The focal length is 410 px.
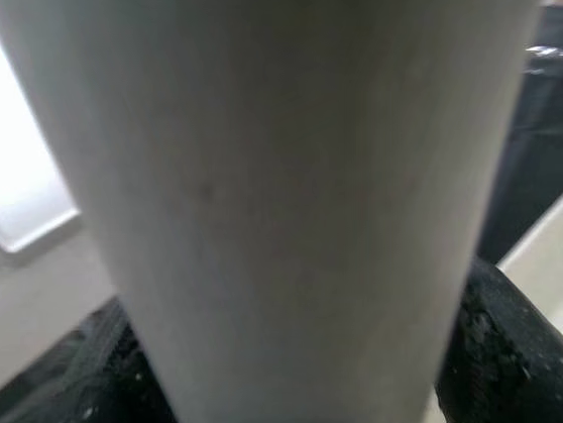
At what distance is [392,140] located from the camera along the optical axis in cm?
4.2

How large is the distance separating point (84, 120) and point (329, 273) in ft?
0.108

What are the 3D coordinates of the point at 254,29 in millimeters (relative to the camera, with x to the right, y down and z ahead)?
(-2, -16, 36)

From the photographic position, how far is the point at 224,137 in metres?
0.041

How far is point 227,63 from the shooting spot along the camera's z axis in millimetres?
37

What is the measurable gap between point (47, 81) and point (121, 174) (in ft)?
0.041

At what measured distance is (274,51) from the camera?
36 millimetres

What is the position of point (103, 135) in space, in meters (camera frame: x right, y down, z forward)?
(-0.019, -0.008, 0.044)

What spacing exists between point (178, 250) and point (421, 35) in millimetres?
35

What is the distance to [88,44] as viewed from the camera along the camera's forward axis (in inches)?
1.50

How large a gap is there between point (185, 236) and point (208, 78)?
0.019 m

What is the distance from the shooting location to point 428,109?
4.1 centimetres

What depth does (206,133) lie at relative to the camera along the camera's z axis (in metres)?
0.041

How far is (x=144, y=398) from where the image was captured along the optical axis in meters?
0.063

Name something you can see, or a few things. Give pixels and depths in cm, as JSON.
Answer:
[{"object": "leg", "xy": [283, 194], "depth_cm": 4.4}]
